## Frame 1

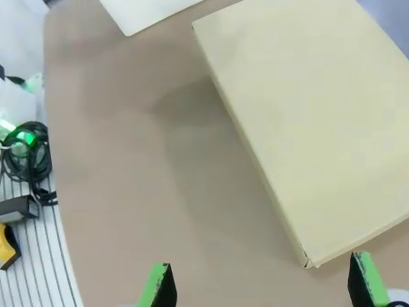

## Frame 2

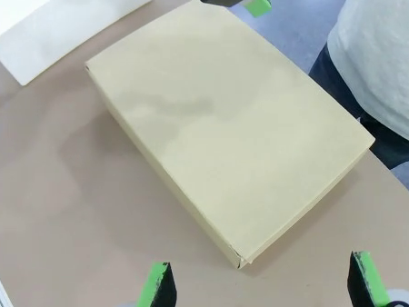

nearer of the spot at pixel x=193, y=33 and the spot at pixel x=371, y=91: The spot at pixel x=193, y=33
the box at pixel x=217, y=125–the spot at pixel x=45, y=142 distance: 32.7 cm
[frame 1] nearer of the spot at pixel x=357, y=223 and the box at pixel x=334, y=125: The spot at pixel x=357, y=223
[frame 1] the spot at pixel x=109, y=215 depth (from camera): 48.4 cm
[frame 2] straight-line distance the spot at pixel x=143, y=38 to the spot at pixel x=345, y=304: 46.6 cm
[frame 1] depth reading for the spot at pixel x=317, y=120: 32.8 cm
